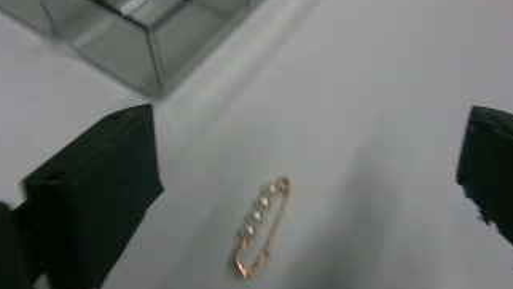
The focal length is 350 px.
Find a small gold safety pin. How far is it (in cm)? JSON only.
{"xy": [281, 187], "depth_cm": 13.4}
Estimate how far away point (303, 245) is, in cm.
12.3
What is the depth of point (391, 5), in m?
0.21
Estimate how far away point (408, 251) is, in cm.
12.7
